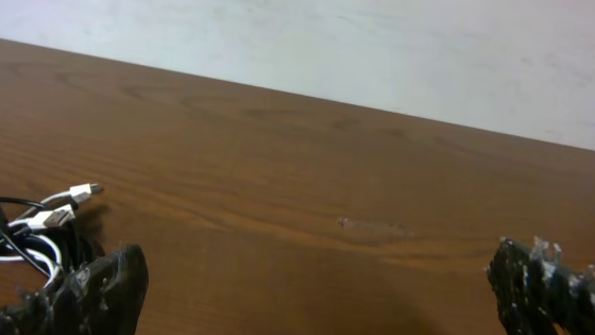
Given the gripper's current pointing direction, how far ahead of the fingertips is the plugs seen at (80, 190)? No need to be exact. Approx. 205 millimeters.
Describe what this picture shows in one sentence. A brown wood-grain surface stands against a pale wall, with a tangle of black and white cables at the left and two dark, rough-textured gripper fingers at the bottom corners.
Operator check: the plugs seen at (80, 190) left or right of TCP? Left.
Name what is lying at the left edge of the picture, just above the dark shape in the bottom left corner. It is a bundle of black and white cables with white-ended connectors.
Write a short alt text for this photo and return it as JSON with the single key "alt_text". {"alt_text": "Wooden tabletop with bundled cables on the left, seen between two dark gripper fingers"}
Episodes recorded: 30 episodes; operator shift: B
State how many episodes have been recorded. 30 episodes have been recorded.
